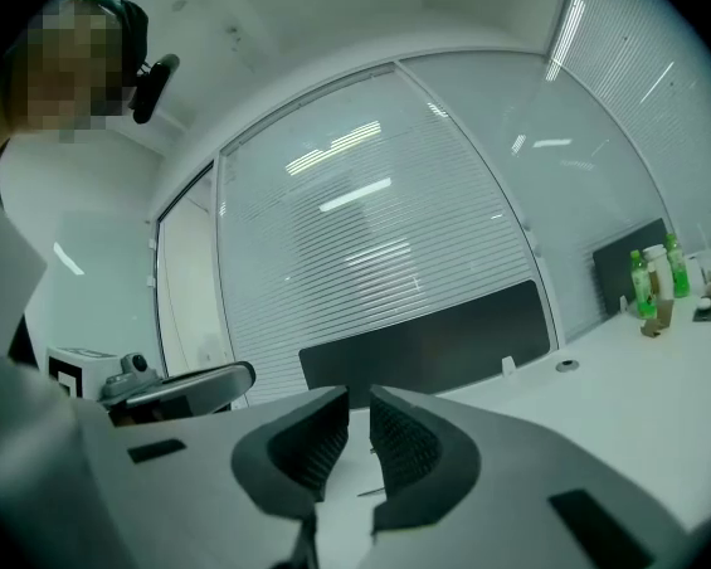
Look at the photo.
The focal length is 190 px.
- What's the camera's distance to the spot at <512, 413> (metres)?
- Somewhere near 0.283 m.
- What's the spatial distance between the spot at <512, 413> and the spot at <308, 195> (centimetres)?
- My estimate is 94.3 cm.
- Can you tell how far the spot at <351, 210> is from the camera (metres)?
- Looks like 0.670 m.
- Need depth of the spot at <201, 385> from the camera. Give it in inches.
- About 4.2 in from the camera.
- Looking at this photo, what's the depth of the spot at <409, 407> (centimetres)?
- Roughly 7.8 cm.
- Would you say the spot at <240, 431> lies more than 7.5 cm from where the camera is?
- no
